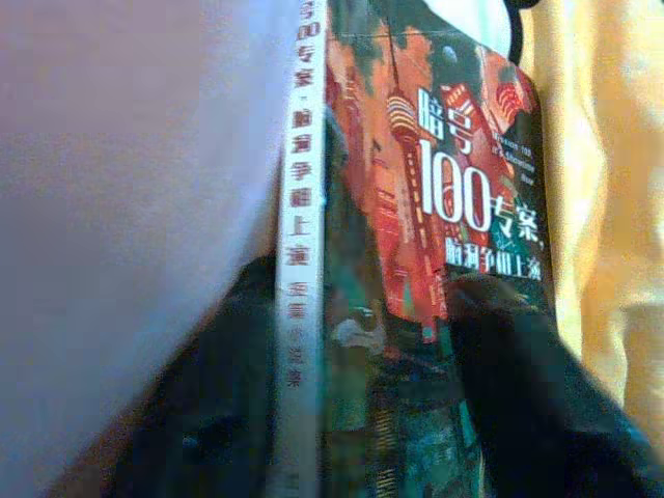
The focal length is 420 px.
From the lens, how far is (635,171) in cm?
18.2

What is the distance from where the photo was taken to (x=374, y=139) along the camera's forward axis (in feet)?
0.358

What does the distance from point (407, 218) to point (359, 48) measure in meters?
0.047

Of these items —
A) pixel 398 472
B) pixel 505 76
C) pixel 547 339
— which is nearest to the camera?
pixel 547 339

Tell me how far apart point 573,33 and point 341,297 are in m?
0.177

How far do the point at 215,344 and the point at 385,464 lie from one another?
4.9cm

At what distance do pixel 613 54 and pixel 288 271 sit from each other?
0.190m

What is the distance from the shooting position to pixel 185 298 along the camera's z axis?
2.97 inches

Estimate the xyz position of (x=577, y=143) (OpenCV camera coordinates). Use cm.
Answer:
(10.3, -4.7, 17.6)

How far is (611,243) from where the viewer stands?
0.609ft

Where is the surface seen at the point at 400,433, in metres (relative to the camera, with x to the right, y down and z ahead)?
(0.015, 0.042, 0.098)

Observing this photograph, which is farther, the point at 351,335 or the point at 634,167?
the point at 634,167

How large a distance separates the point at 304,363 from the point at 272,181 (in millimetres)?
39

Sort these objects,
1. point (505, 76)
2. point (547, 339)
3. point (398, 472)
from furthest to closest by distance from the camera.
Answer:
point (505, 76) > point (398, 472) > point (547, 339)

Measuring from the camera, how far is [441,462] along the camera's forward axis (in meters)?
0.104

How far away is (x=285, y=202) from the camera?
9.0cm

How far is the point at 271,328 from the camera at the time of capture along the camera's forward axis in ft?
0.254

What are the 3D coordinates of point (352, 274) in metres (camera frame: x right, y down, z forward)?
(0.004, 0.005, 0.094)

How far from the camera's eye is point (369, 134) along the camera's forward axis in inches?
4.25

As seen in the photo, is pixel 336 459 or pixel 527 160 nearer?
pixel 336 459

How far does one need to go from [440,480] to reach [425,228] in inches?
2.61

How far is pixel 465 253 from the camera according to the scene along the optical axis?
13.6 cm

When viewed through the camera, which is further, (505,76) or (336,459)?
(505,76)
